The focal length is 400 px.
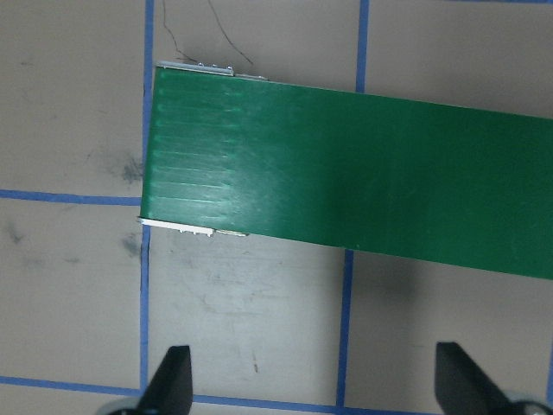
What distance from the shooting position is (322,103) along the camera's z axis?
386mm

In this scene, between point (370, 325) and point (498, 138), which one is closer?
point (498, 138)

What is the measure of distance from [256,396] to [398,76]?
0.410m

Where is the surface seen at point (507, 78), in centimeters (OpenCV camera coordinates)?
(24.8, -14.1, 43.6)

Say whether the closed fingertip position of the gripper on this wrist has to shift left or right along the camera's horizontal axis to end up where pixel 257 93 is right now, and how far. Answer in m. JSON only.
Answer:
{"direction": "left", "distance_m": 0.034}

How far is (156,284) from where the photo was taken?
1.583ft

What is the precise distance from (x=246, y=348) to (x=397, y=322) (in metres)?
0.182

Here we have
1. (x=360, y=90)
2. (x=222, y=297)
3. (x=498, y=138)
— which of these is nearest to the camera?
(x=498, y=138)

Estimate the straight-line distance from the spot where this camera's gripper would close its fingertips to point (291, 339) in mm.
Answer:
332

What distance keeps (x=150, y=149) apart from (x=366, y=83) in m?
0.244

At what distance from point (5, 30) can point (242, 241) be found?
37.5 cm

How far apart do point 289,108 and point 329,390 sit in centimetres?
33.2

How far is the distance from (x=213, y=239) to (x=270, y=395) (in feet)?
0.665

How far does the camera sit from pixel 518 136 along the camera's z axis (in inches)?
14.77

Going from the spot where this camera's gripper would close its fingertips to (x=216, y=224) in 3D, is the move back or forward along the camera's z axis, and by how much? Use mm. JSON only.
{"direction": "forward", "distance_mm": 238}

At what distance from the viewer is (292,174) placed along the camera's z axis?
39.1 cm

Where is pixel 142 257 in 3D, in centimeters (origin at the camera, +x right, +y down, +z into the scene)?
(-16.6, 6.1, 48.1)

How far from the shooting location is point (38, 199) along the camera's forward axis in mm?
484

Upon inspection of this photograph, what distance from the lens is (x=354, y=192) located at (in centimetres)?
38.8

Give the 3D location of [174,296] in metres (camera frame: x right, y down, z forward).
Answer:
(-0.127, 0.108, 0.482)

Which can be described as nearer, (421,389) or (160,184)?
(160,184)

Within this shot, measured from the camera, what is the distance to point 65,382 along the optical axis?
50.2cm

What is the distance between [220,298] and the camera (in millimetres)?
479

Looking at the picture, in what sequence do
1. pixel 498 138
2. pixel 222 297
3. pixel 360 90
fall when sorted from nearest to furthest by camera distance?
1. pixel 498 138
2. pixel 360 90
3. pixel 222 297

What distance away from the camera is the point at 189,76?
1.281 feet

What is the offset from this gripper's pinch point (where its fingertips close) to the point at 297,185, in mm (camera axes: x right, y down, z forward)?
(5, -79, 231)

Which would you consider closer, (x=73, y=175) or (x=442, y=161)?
(x=442, y=161)
